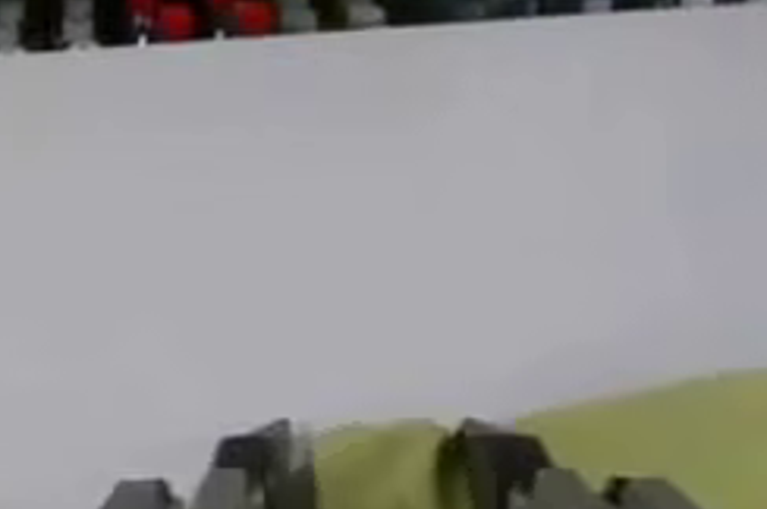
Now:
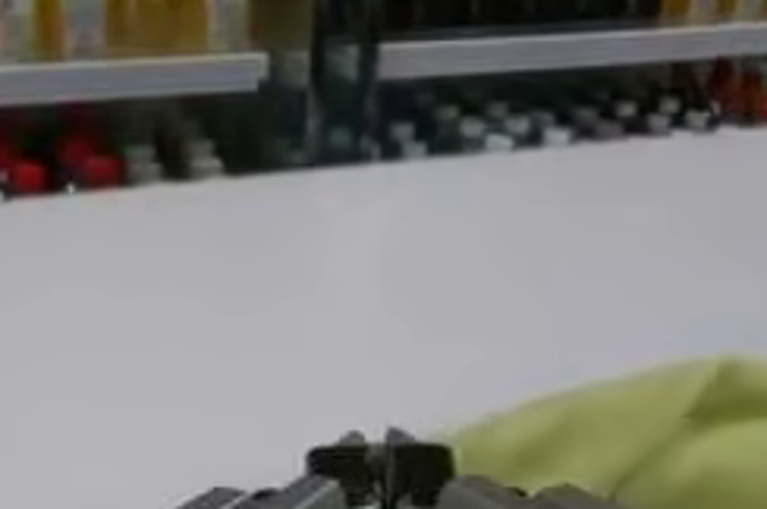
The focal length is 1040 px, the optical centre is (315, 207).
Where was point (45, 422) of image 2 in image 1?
[253, 342]
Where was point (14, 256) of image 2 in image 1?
[192, 112]
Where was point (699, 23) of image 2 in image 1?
out of view
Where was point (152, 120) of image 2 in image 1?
out of view
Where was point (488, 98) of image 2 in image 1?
out of view
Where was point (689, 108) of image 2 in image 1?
out of view
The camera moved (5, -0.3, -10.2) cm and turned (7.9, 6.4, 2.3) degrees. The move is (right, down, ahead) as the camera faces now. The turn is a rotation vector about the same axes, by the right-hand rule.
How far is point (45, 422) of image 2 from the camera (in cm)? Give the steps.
Same point in image 1: (253, 342)
Lens distortion: small
Without the rotation = (253, 342) rotated by (-7.9, -6.4, -2.3) degrees = (140, 499)
Parallax in x = 140 - 45 = 95 px
Pixels from centre = 140 - 315 = -175 px
Depth = (focal length × move right - pixels from centre × move ahead) / parallax = (1040 × 5 - (-175) × (-10.2)) / 95 = (5200 - 1785) / 95 = 3415 / 95 = 35.9 cm
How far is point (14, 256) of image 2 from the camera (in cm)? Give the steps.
Same point in image 1: (192, 112)
Lens distortion: small
Without the rotation = (192, 112) rotated by (-7.9, -6.4, -2.3) degrees = (72, 263)
Parallax in x = 72 - 14 = 58 px
Pixels from centre = 72 - 315 = -243 px
Depth = (focal length × move right - pixels from centre × move ahead) / parallax = (1040 × 5 - (-243) × (-10.2)) / 58 = (5200 - 2478.6) / 58 = 2721.4 / 58 = 46.9 cm
